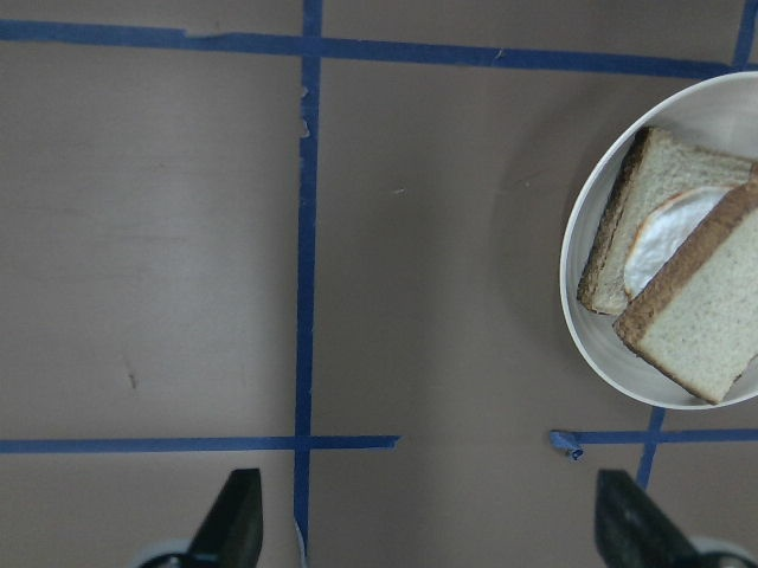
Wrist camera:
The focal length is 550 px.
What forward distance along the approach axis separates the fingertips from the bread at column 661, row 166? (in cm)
About 15.5 cm, forward only.

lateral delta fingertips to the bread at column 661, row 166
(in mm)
Close to 140 mm right.

